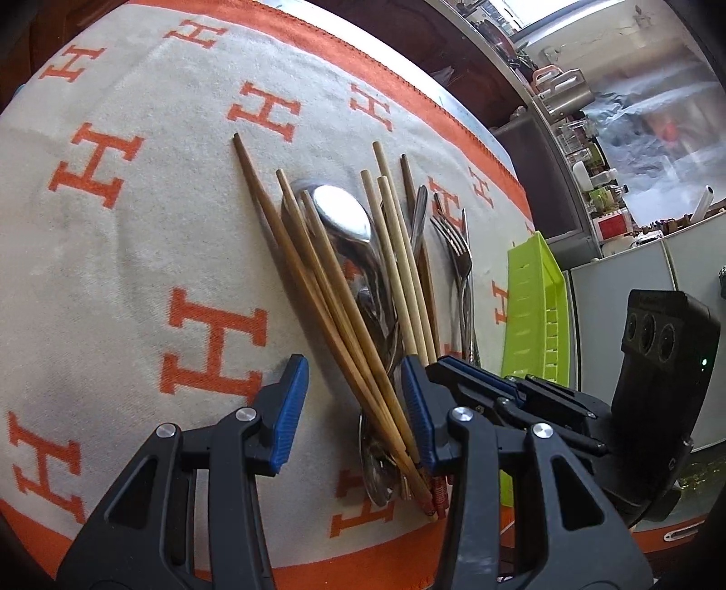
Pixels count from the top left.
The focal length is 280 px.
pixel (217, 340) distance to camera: 108 mm.
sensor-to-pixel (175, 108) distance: 113 mm.
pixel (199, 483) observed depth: 84 mm.
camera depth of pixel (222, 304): 113 mm.
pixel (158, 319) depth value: 95 mm.
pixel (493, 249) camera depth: 282 mm.
